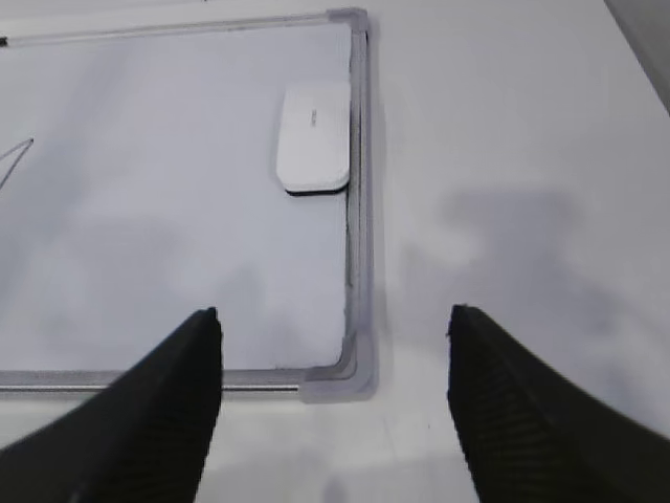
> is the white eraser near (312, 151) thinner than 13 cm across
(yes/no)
Yes
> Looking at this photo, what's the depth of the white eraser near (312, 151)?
Estimated at 43 cm.
